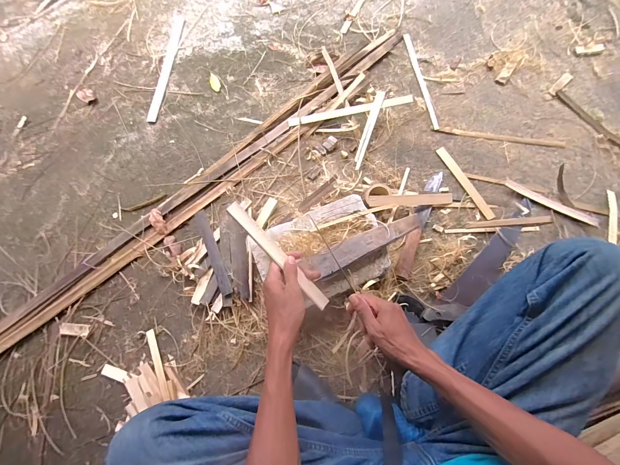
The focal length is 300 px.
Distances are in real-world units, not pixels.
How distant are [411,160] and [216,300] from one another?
622 mm

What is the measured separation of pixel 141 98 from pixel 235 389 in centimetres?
86.6

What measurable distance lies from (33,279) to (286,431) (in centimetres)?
80.0

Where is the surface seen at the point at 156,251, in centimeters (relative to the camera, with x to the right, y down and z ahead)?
(-39.8, 5.0, 77.8)

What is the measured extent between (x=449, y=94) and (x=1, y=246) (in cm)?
129.2

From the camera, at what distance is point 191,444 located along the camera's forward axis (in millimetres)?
352

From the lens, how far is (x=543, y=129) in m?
0.81

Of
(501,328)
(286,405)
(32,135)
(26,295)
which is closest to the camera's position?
(286,405)

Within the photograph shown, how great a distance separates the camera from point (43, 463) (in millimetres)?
659

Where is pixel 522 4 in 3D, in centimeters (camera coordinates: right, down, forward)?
(64.4, -69.4, 91.4)

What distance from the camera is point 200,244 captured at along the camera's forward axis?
2.513ft

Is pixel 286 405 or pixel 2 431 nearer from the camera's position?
pixel 286 405

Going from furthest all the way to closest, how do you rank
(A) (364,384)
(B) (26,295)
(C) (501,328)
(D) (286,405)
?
1. (B) (26,295)
2. (A) (364,384)
3. (C) (501,328)
4. (D) (286,405)

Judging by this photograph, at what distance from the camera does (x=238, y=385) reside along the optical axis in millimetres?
689

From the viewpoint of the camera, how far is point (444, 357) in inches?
21.01

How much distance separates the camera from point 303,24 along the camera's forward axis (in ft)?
3.12

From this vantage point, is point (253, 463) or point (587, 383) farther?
point (587, 383)

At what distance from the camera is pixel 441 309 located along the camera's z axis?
67.6 cm

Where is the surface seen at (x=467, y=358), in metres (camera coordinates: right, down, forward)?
(0.261, 0.210, 0.500)

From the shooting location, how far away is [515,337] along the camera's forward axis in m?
0.43

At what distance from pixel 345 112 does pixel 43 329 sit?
94.8 centimetres

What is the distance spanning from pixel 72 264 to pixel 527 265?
39.98 inches

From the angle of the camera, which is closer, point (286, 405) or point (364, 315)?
point (286, 405)
